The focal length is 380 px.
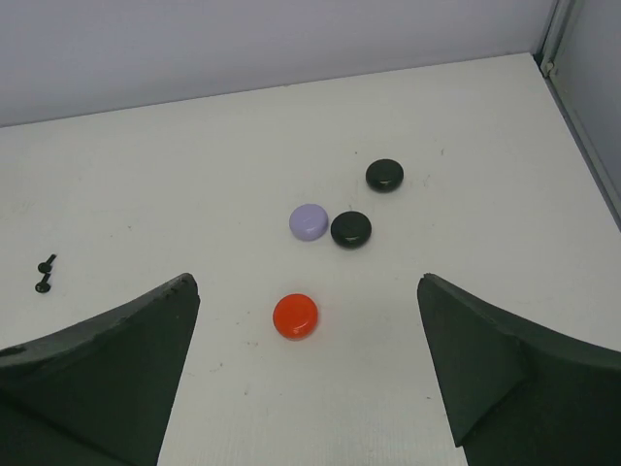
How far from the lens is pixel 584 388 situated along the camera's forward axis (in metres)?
0.061

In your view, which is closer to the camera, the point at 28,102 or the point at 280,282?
the point at 280,282

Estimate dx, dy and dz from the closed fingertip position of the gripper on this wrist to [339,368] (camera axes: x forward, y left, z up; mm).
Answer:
(229, -29, -115)

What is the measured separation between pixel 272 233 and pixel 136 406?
39.3 centimetres

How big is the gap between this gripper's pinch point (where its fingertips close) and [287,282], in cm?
29.8

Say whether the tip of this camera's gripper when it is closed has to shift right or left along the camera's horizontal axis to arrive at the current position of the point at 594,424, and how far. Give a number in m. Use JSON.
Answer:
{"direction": "right", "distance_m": 0.046}

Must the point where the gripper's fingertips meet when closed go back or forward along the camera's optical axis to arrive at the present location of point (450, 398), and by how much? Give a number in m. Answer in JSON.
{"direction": "back", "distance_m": 0.032}

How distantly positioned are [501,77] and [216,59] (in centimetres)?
46.8

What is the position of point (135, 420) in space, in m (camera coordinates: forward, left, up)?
(0.097, 0.046, -0.048)

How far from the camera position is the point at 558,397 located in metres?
0.067

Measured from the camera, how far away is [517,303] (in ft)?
1.248

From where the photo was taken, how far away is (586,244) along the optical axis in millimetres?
401

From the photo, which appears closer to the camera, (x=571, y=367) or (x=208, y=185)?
(x=571, y=367)

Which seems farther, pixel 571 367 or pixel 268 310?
pixel 268 310

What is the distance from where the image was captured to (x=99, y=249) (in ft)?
1.742

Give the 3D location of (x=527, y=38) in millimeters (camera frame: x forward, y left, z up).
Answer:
(600, -346, 317)

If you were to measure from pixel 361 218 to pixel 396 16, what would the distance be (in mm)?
355

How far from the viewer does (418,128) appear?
0.543 metres

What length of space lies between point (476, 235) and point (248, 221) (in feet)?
0.933

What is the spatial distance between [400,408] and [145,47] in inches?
26.65

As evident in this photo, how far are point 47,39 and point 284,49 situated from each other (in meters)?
0.409

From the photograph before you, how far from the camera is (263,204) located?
51.8 centimetres

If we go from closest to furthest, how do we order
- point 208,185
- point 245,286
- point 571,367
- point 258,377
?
point 571,367
point 258,377
point 245,286
point 208,185

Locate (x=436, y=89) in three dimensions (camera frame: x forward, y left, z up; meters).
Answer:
(0.583, -0.193, 0.227)

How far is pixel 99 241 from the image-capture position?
53.9cm

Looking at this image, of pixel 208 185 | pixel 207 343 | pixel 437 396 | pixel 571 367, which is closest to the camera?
pixel 571 367

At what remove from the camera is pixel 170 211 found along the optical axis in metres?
0.545
